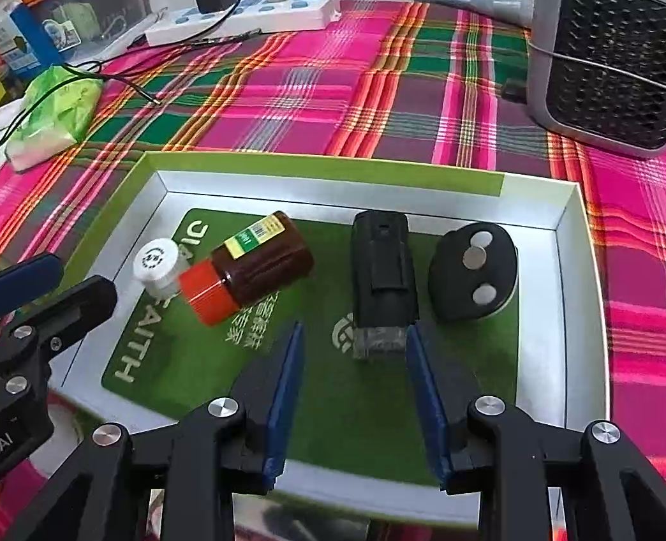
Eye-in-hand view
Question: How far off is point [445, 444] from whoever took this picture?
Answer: ~0.074m

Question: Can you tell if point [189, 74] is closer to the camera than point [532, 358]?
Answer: no

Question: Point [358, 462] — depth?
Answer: ~0.138m

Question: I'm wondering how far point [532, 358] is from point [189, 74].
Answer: ~0.386m

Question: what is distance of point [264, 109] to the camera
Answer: ~0.280m

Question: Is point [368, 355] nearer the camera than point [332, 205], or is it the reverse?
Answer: point [368, 355]

